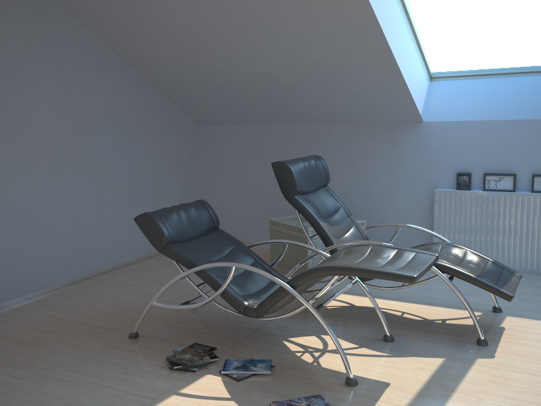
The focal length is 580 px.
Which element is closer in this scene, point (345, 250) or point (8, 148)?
point (345, 250)

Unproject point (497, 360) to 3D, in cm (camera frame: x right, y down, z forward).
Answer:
(147, 102, 380)

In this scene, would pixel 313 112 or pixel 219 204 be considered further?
pixel 219 204

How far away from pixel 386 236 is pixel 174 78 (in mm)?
2962

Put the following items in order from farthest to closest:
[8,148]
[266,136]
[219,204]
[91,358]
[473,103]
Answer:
[219,204]
[266,136]
[473,103]
[8,148]
[91,358]

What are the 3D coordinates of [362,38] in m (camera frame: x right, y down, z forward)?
(0.79, -1.40, 5.00)

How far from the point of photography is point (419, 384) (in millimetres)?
3483

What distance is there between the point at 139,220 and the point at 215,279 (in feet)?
2.34

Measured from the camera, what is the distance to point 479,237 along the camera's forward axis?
600 cm

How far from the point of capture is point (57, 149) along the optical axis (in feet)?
18.1

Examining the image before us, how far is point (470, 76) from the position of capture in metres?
6.20

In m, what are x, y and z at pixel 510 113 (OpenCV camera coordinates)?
(2.38, -0.89, 5.85)

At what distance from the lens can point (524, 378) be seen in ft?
11.6

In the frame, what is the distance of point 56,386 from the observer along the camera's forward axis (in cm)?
351

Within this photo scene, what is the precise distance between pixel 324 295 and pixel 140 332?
1.71 metres

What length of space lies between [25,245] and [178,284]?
57.8 inches

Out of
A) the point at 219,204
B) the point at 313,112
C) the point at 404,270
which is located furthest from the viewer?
the point at 219,204

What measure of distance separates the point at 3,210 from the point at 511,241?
4.83 metres

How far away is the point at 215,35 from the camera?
5.40 m

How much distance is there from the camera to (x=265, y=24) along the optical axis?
16.7 ft

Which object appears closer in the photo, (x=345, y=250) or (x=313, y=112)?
(x=345, y=250)

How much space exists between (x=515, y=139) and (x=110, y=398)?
4.54 metres

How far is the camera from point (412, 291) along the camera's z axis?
17.3 feet
